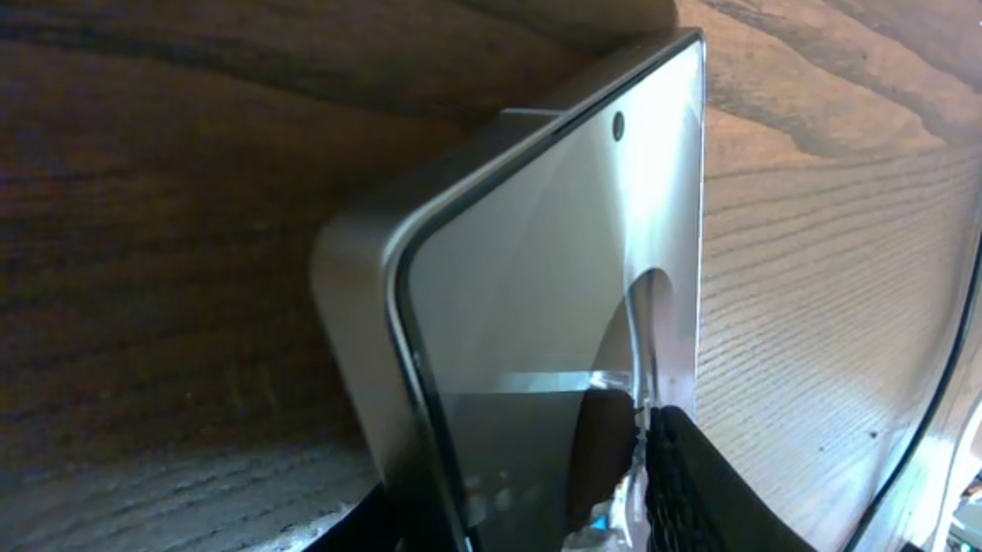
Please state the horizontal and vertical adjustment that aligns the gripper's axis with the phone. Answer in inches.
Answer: left 0.2 inches, then up 1.7 inches
